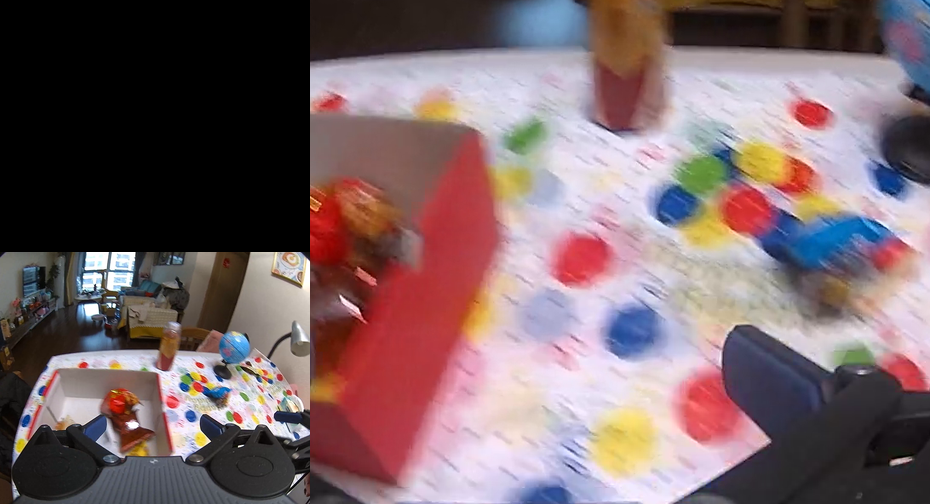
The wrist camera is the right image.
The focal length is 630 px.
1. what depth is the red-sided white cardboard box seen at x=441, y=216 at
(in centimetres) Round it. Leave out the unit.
36
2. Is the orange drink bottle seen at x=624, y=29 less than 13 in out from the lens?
no
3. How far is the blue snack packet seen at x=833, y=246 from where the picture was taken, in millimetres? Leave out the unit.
413
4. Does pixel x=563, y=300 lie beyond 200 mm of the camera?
yes
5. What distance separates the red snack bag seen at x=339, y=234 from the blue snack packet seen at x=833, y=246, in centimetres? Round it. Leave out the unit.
33
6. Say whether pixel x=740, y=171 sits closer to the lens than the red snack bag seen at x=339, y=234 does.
no
